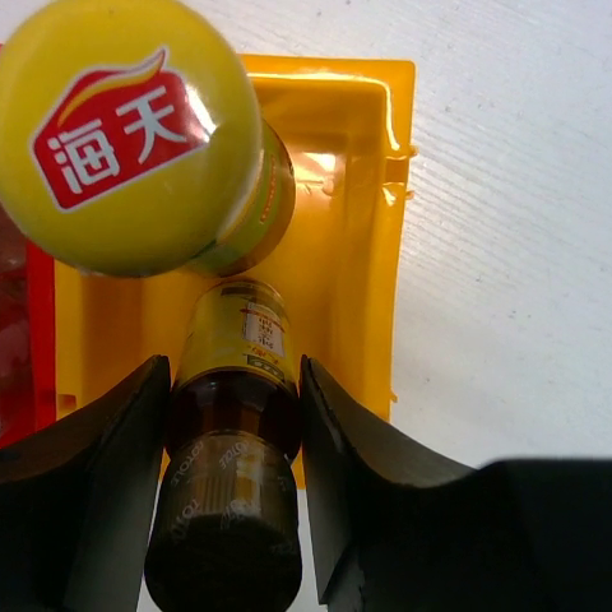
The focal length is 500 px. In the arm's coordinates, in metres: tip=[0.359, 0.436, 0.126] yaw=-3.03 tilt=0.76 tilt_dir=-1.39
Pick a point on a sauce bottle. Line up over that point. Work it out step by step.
Sauce bottle: pixel (223, 547)
Spot straight below the gripper: (235, 369)
Offset right in the image ≈ 0.006 m, ignoring height (the point only appears left of the landing spot because of the viewpoint)
Offset up in the image ≈ -0.013 m
Image right, in the arm's axes = (cos(yaw), sin(yaw)) = (cos(-3.03), sin(-3.03)) = (-0.994, -0.111)
Image up, in the arm's axes = (-sin(yaw), cos(yaw)) = (0.111, -0.994)
Move = offset right × image right + offset up × image up = 0.006 × (-0.994, -0.111) + (-0.013) × (0.111, -0.994) = (-0.007, 0.012) m
New position = tip + move = (0.359, 0.436) + (-0.007, 0.012) = (0.352, 0.448) m
Distance to move = √((-0.007)² + 0.012²) = 0.014 m
Lined up before the move (within 0.02 m)? 0.014 < 0.02, so yes
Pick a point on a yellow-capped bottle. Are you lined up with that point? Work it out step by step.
Yellow-capped bottle: pixel (135, 160)
Spot straight below the gripper: (235, 369)
Offset right in the image ≈ -0.001 m
Offset up in the image ≈ 0.045 m
Image right, in the arm's axes = (cos(yaw), sin(yaw)) = (cos(-3.03), sin(-3.03)) = (-0.994, -0.111)
Image up, in the arm's axes = (-sin(yaw), cos(yaw)) = (0.111, -0.994)
Move = offset right × image right + offset up × image up = -0.001 × (-0.994, -0.111) + 0.045 × (0.111, -0.994) = (0.006, -0.045) m
New position = tip + move = (0.359, 0.436) + (0.006, -0.045) = (0.365, 0.391) m
Distance to move = √(0.006² + (-0.045)²) = 0.045 m
Lined up (within 0.02 m)? 0.045 ≥ 0.02, so no
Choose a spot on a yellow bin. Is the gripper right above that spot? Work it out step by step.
Yellow bin: pixel (339, 114)
Spot straight below the gripper: (235, 369)
Offset right in the image ≈ 0.031 m
Offset up in the image ≈ 0.083 m
Image right, in the arm's axes = (cos(yaw), sin(yaw)) = (cos(-3.03), sin(-3.03)) = (-0.994, -0.111)
Image up, in the arm's axes = (-sin(yaw), cos(yaw)) = (0.111, -0.994)
Move = offset right × image right + offset up × image up = 0.031 × (-0.994, -0.111) + 0.083 × (0.111, -0.994) = (-0.022, -0.086) m
New position = tip + move = (0.359, 0.436) + (-0.022, -0.086) = (0.337, 0.350) m
Distance to move = √((-0.022)² + (-0.086)²) = 0.089 m
Lined up (within 0.02 m)? 0.089 ≥ 0.02, so no
